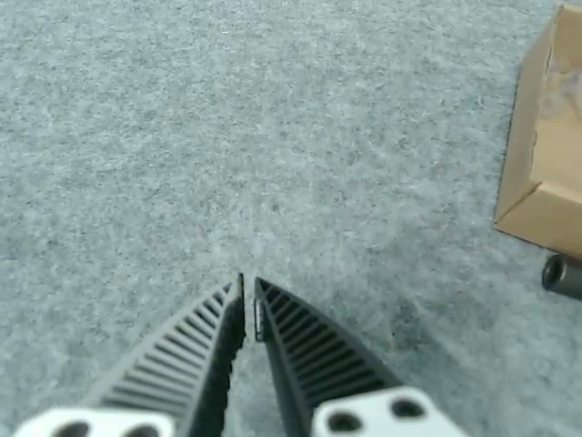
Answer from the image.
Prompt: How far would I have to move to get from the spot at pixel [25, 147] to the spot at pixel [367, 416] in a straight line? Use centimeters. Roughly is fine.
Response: 23 centimeters

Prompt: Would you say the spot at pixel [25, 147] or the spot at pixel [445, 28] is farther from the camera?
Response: The spot at pixel [445, 28]

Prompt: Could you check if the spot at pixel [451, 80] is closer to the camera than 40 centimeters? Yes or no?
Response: Yes

